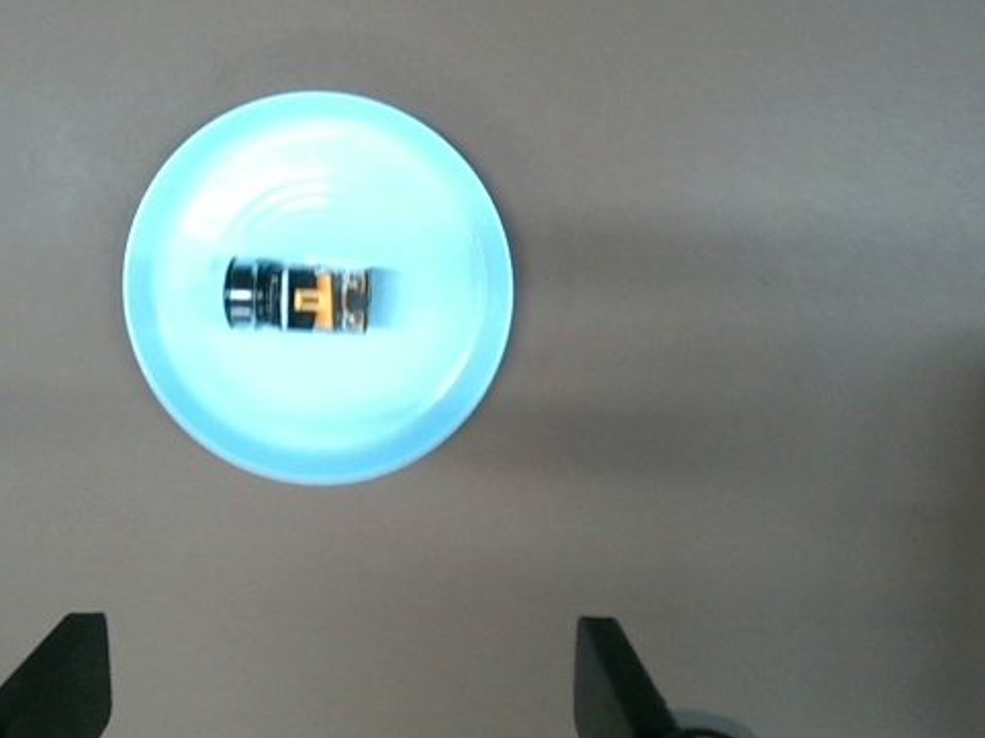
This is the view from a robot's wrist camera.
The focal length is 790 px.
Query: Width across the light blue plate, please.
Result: About 7.3 in.
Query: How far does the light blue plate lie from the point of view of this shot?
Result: I'd say 14.8 in.
